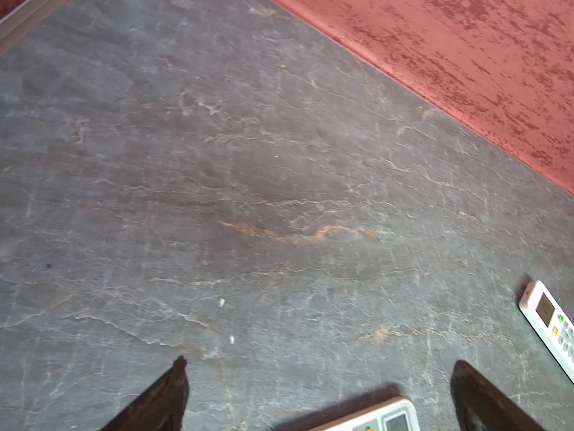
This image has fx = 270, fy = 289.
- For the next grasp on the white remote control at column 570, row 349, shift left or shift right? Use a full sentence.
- To reach the white remote control at column 570, row 349, the hand has to go right.
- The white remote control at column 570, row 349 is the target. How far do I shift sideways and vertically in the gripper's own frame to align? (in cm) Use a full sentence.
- The sideways and vertical offset from the gripper's axis to the white remote control at column 570, row 349 is 33.6cm to the right and 20.6cm down.
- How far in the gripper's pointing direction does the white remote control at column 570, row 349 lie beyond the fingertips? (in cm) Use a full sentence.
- The along-axis distance from the fingertips to the white remote control at column 570, row 349 works out to 18.0cm.
